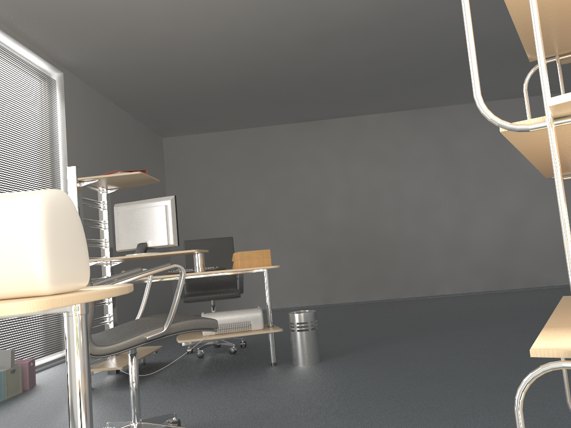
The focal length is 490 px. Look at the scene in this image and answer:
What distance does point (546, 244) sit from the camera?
24.8ft

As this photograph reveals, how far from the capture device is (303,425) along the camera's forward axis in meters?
2.26

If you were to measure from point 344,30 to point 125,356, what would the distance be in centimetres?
363

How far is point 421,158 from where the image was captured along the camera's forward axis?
785 centimetres

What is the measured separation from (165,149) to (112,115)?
6.31 feet

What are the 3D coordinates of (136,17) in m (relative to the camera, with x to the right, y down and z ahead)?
(-1.31, -1.72, 4.33)

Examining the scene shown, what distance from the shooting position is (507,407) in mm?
2258

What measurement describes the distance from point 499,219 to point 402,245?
154 cm

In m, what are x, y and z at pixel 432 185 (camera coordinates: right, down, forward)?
(2.32, -0.44, 7.80)

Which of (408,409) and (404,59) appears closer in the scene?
(408,409)

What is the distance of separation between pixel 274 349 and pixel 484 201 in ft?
17.4

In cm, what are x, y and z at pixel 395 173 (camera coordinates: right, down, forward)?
(175, -65, 787)

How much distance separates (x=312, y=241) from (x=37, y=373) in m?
4.57

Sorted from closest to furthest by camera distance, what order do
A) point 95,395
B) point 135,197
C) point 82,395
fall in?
point 82,395 → point 95,395 → point 135,197

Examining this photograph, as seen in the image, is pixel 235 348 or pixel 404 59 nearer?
pixel 235 348

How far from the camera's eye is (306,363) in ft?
11.7

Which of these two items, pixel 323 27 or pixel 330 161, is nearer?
pixel 323 27

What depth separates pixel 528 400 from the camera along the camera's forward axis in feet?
7.63

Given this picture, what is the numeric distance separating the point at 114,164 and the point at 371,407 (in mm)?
4855

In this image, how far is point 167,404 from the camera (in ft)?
9.27

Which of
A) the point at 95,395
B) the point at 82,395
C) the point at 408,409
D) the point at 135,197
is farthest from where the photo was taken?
the point at 135,197

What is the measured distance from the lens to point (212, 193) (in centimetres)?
812

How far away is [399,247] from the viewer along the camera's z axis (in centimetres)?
776
